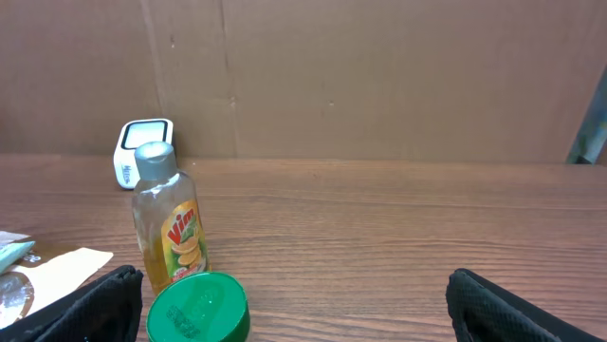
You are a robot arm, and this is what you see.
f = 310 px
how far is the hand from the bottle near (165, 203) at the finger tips 20.3 centimeters
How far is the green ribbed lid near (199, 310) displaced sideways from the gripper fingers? left by 6.9 centimeters
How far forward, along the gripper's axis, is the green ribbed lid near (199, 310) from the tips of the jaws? 7.6 centimeters
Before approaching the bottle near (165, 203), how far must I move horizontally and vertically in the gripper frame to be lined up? left by 11.6 centimeters, down by 6.4 centimeters
